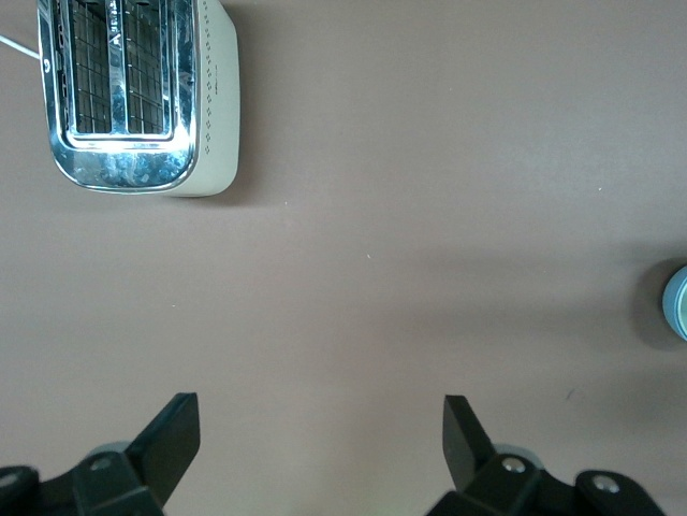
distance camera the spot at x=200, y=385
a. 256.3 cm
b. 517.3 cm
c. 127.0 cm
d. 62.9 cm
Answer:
d. 62.9 cm
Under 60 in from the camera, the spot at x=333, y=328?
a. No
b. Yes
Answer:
b. Yes
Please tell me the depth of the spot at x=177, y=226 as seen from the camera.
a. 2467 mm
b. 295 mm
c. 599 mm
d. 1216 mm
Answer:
c. 599 mm
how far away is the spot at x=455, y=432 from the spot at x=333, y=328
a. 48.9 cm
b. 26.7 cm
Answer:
a. 48.9 cm
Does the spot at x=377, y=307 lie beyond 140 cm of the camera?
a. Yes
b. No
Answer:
b. No
